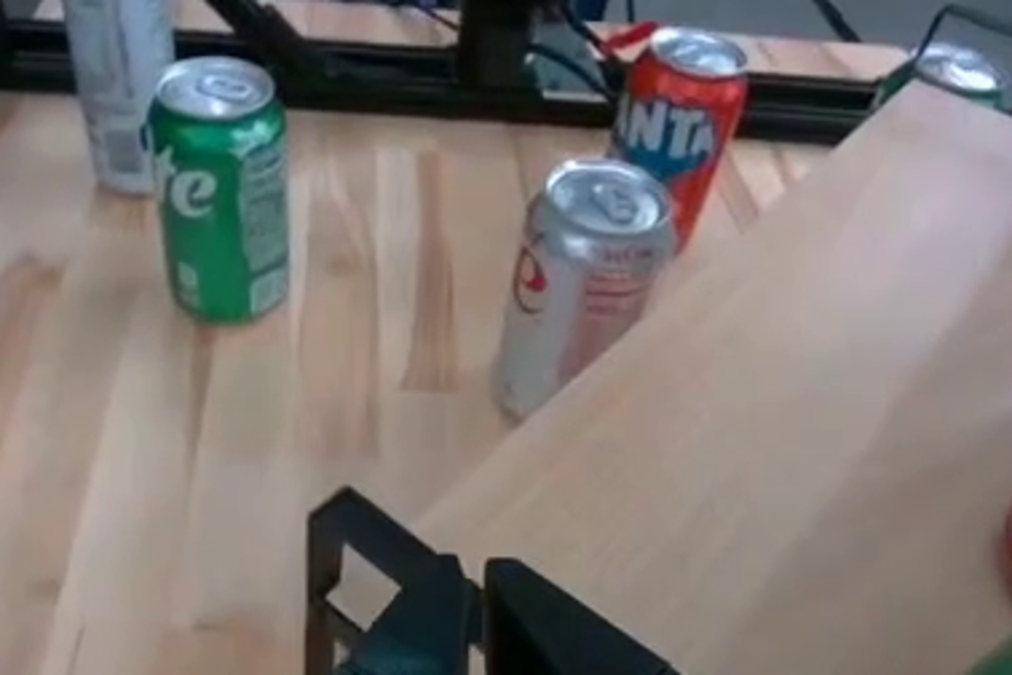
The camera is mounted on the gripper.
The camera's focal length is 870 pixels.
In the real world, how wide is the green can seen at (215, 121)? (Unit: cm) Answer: 5.9
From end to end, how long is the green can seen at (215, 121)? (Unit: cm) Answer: 12.7
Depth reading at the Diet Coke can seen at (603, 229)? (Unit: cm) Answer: 35.5
